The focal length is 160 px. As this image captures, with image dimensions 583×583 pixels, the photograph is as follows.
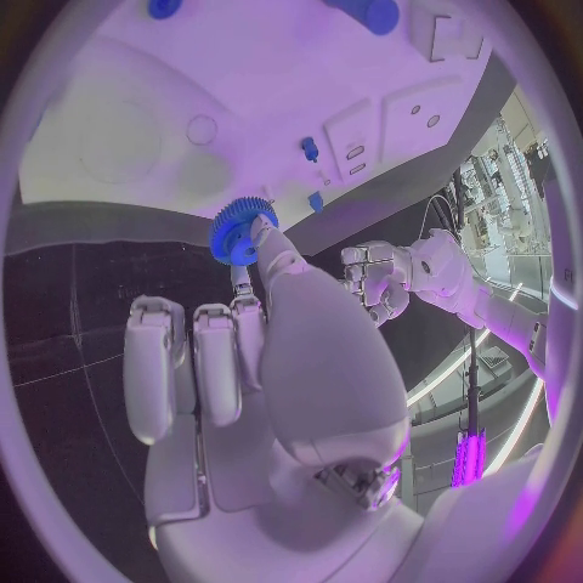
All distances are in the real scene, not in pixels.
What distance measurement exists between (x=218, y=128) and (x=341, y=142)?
12.5 cm

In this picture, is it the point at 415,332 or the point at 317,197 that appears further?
the point at 415,332

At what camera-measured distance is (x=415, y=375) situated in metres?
1.00

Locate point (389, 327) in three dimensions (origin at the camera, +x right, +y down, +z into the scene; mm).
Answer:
(698, 195, 970)

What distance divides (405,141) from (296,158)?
6.30 inches

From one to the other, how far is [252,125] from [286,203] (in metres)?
0.14

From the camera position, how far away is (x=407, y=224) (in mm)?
668

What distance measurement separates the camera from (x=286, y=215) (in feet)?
0.94

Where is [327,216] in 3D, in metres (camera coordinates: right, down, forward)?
(0.098, -0.142, 0.367)

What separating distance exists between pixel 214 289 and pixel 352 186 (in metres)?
0.72

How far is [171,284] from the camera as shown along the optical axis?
605mm

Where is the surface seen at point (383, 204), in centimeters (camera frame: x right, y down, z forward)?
(28.3, -20.3, 40.3)

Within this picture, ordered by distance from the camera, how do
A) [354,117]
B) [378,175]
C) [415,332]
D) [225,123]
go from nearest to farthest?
[225,123]
[354,117]
[378,175]
[415,332]

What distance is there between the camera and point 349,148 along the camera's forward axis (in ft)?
0.51

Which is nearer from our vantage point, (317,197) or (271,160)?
(271,160)

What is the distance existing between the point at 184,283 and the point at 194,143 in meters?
0.68

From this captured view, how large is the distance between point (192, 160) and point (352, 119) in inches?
5.90

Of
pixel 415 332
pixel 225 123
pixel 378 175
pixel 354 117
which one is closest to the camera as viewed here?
pixel 225 123

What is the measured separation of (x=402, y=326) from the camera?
963 millimetres

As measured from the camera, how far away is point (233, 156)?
0.411 ft

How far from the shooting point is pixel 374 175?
0.24m

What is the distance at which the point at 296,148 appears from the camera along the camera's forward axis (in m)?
0.15

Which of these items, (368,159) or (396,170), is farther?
(396,170)
